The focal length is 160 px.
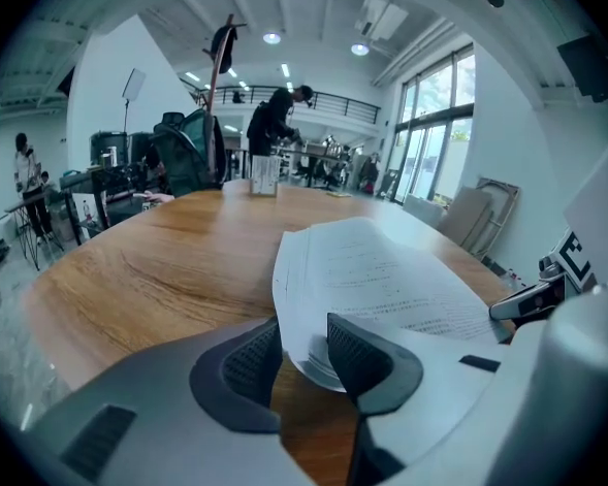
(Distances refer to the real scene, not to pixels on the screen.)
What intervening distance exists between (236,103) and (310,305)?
6.805 m

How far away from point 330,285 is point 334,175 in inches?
129.60

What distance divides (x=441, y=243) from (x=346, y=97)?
6318 mm

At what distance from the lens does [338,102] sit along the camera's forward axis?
4.239 m

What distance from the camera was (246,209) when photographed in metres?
0.384

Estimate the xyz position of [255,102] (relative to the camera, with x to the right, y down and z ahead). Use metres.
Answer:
(-1.704, -4.892, 4.201)

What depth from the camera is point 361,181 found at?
16.150ft

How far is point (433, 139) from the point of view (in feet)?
8.547

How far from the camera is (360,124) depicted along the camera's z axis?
452.5cm

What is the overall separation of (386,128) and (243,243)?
593.6 cm

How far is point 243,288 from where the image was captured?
0.530ft

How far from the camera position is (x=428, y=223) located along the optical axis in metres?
2.161

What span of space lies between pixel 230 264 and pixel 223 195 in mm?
390

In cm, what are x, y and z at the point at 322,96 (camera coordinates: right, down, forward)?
(63.5, -505.5, 415.8)

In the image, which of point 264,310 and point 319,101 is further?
point 319,101

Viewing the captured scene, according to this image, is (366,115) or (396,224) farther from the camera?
(366,115)

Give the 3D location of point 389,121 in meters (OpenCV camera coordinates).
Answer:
(2.678, -3.803, 3.755)

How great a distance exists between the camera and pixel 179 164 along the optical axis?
1.788 feet

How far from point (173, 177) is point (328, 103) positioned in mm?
6011

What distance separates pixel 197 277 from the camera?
6.35 inches

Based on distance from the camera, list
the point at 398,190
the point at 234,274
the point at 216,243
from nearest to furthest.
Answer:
the point at 234,274, the point at 216,243, the point at 398,190

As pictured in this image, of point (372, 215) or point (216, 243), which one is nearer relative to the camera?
point (216, 243)

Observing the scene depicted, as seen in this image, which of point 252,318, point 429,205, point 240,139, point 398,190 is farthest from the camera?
point 240,139
